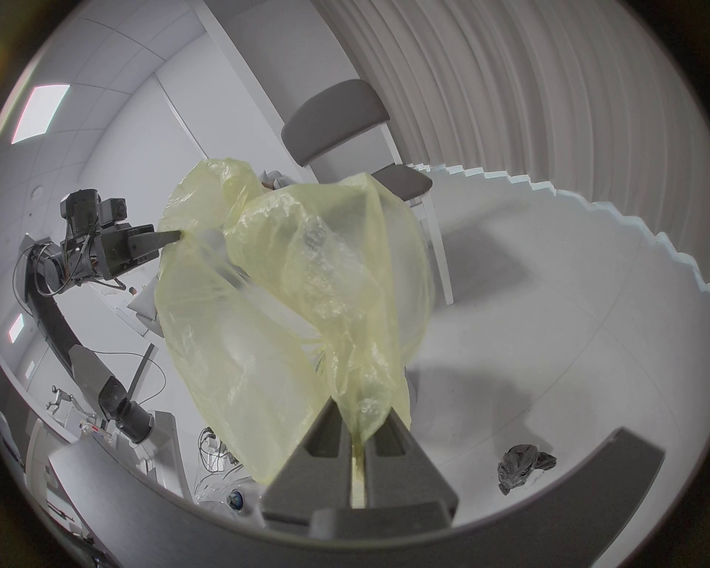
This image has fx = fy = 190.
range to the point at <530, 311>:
46.6 cm
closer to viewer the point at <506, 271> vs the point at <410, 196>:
The point at <410, 196>
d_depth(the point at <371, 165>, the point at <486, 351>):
179.7 cm
